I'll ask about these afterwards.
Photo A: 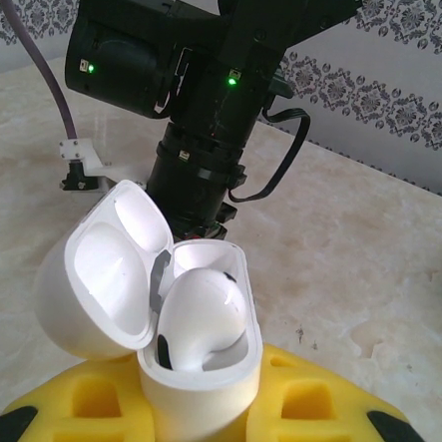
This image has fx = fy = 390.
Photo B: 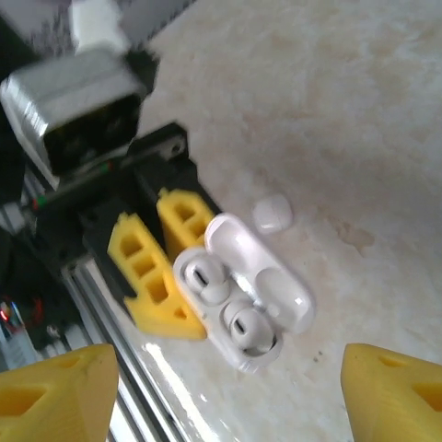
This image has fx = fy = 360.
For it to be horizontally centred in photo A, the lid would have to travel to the right.
